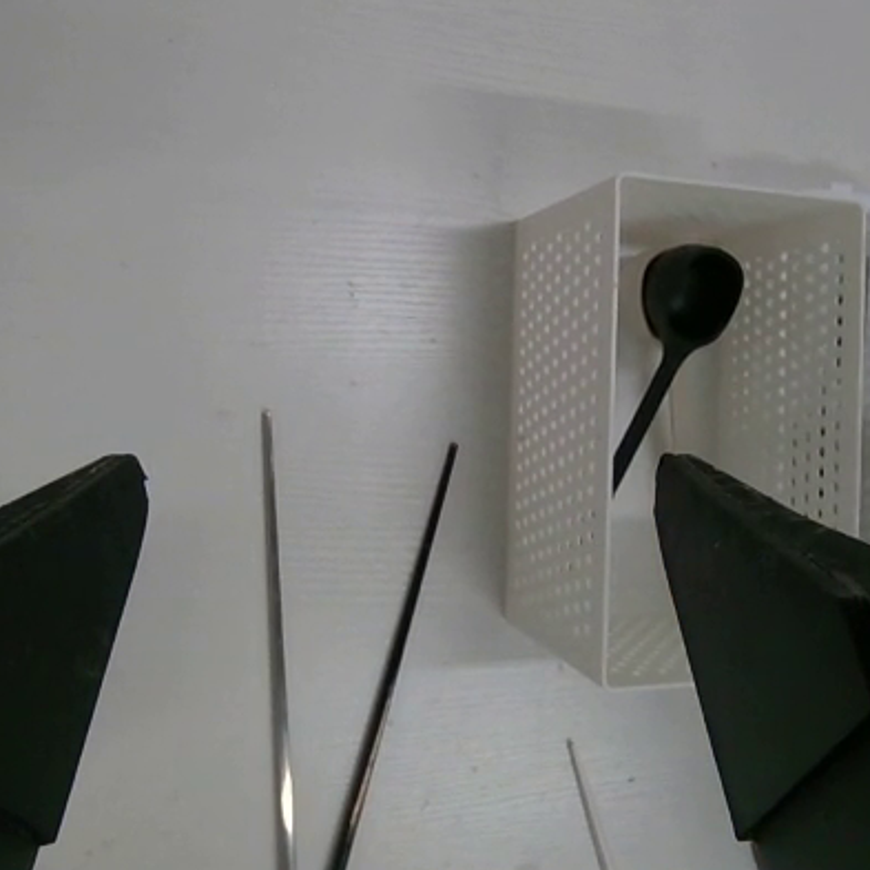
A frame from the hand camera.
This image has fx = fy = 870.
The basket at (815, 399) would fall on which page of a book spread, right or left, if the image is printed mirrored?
left
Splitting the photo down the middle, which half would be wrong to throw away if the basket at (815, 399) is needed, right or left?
right
